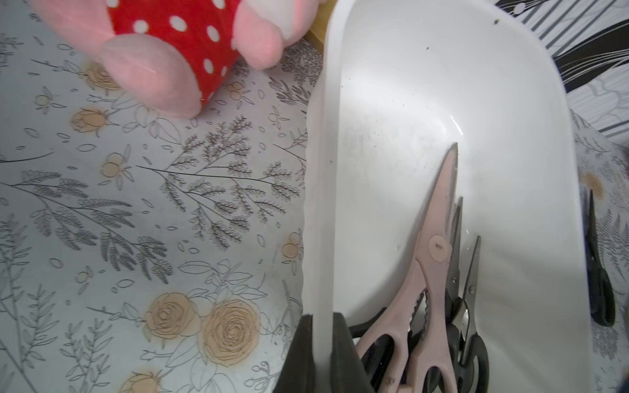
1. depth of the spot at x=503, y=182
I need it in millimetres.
That's 167 millimetres.
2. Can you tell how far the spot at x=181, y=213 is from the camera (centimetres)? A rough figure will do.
16 centimetres.
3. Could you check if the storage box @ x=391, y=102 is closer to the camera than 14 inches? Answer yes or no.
yes
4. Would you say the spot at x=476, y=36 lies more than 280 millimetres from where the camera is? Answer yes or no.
no
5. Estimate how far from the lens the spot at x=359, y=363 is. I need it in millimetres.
Approximately 65 millimetres.
